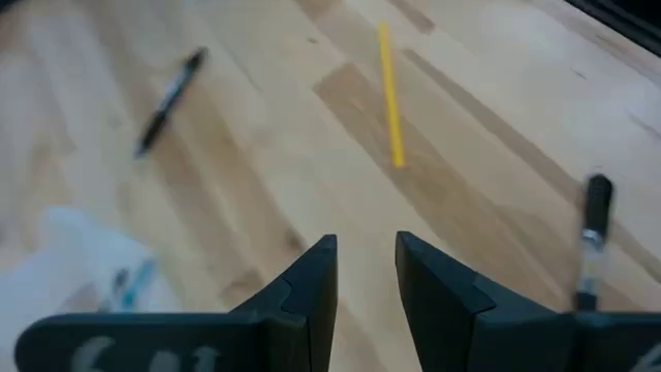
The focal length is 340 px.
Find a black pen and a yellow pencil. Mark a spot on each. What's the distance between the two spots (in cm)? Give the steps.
Black pen: at (159, 119), depth: about 34.9 cm
Yellow pencil: at (386, 61), depth: about 32.2 cm
Gap across the image: about 23.9 cm
Depth gap = 34.9 - 32.2 = 2.7 cm
Total distance = sqrt(gap across the image^2 + depth gap^2) = sqrt(23.9^2 + 2.7^2) = 24.1 cm
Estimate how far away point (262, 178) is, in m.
0.304
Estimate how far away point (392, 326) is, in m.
0.239
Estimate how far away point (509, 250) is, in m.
0.241
